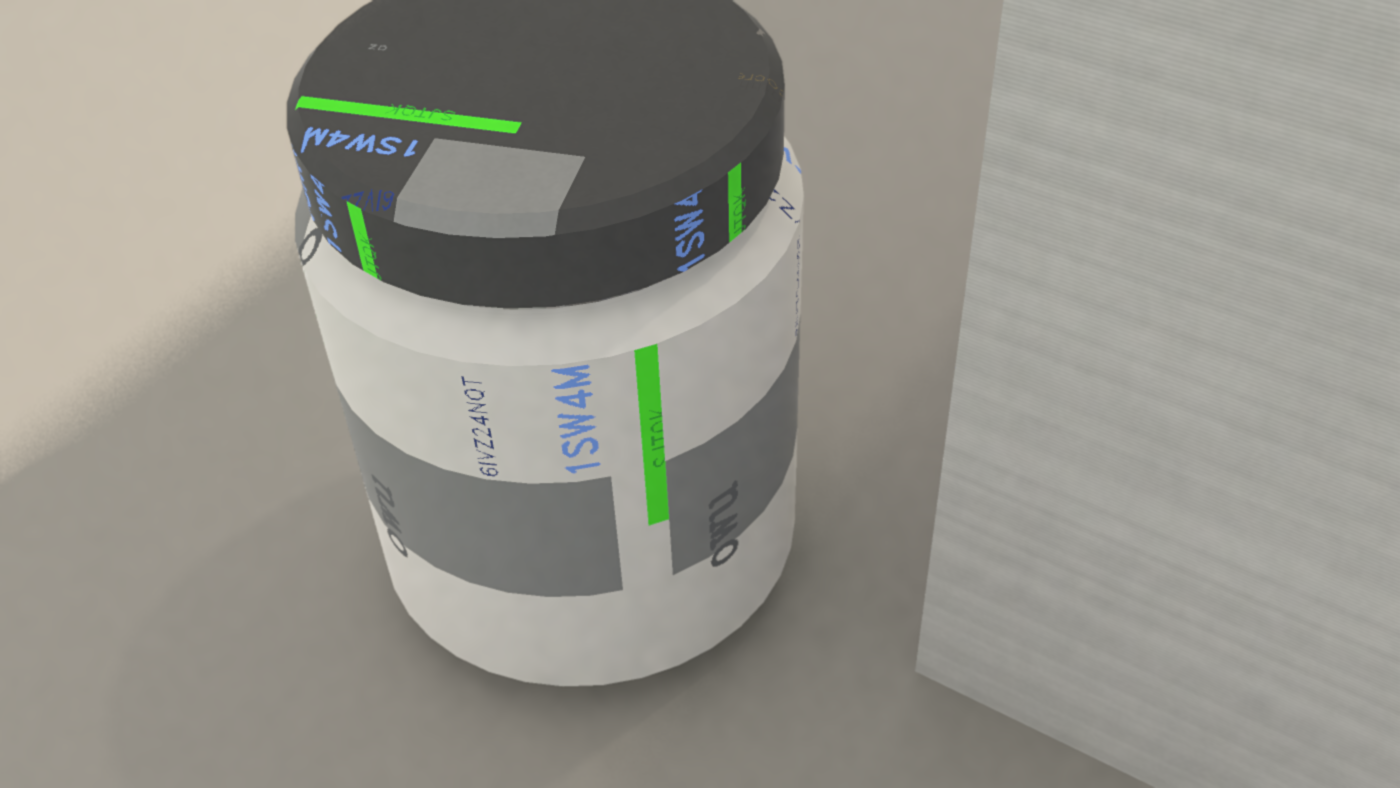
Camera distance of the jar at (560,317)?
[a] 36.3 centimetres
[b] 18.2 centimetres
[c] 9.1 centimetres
b
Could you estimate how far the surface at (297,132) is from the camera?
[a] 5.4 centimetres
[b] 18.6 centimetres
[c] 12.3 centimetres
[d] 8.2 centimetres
b
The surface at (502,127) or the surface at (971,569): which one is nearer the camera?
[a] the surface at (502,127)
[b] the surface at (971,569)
a
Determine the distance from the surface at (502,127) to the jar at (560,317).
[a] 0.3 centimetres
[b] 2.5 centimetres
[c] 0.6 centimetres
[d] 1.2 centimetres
b
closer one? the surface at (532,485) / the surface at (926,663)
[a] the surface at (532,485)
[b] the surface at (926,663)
a
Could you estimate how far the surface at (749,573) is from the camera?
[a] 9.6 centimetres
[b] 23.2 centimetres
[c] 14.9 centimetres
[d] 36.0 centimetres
b
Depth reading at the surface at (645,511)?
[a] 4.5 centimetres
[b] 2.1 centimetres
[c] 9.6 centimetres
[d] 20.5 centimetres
d
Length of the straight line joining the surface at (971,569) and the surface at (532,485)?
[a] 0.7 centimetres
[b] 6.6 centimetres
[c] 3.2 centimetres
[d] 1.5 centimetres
b
